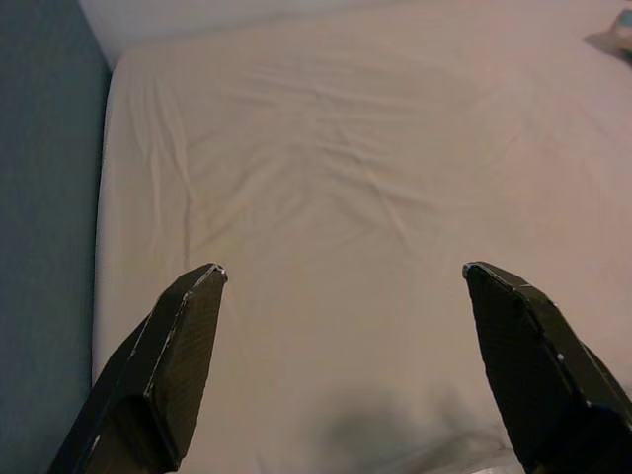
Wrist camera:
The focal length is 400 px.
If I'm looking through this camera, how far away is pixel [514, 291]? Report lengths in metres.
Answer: 0.086 m
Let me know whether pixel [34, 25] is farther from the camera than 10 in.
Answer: Yes
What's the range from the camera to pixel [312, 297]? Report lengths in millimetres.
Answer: 465 mm
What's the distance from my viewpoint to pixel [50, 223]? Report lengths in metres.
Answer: 0.429 m
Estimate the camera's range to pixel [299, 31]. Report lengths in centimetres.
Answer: 83.1 cm
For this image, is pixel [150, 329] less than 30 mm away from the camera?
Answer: No
